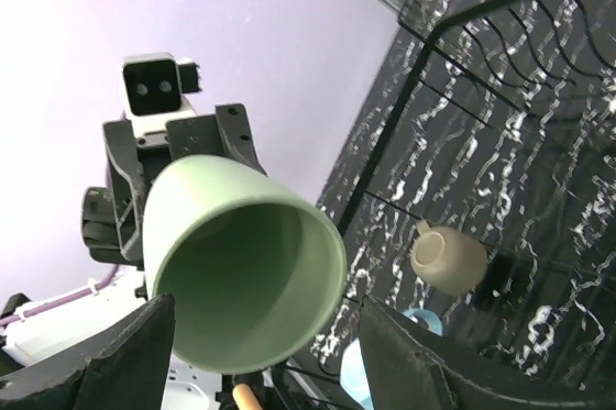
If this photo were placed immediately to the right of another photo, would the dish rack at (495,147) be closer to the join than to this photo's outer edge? no
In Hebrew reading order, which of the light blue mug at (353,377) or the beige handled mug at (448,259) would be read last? the light blue mug
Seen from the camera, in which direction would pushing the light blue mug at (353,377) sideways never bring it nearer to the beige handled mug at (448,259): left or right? left
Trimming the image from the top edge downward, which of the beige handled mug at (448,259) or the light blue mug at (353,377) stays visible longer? the light blue mug
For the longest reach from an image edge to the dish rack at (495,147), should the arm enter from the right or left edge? left
